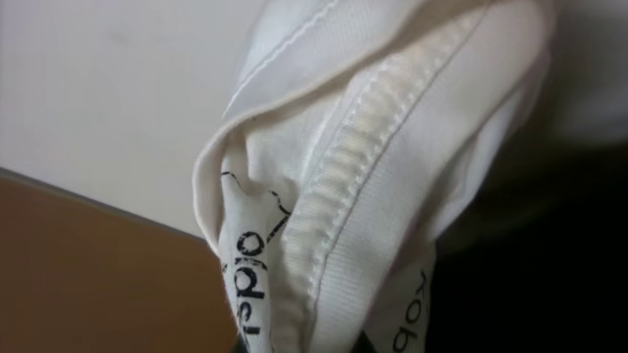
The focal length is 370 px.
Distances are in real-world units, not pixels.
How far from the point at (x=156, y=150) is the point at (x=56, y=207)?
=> 5.8 inches
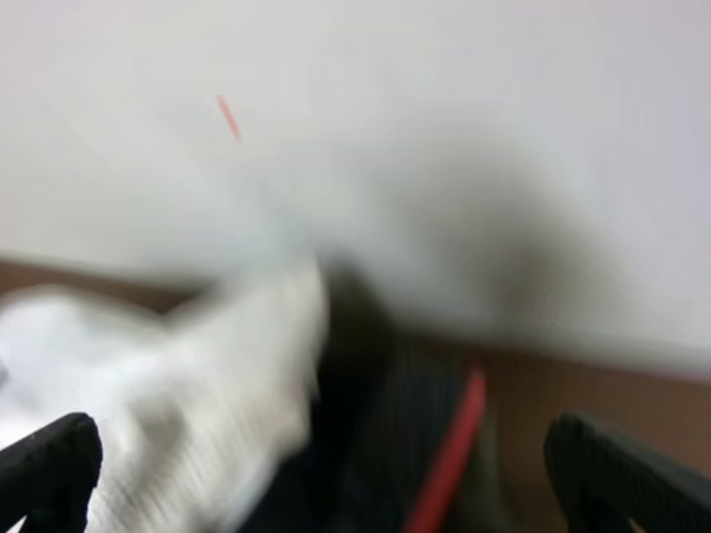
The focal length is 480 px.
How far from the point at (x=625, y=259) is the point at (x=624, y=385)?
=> 4.0 inches
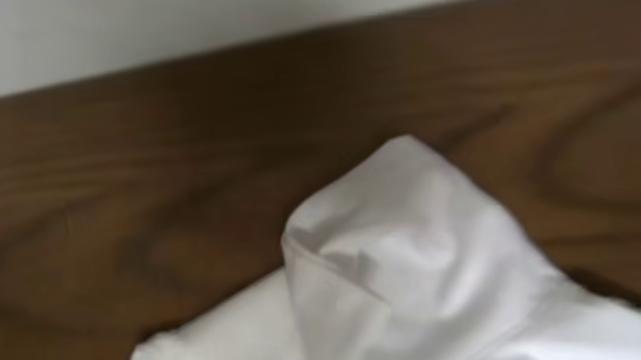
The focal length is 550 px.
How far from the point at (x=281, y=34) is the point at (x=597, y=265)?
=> 7.7 inches
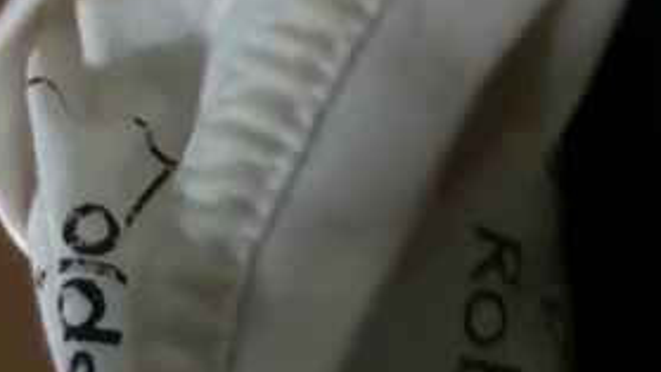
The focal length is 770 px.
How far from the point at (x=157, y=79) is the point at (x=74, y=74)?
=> 0.6 inches
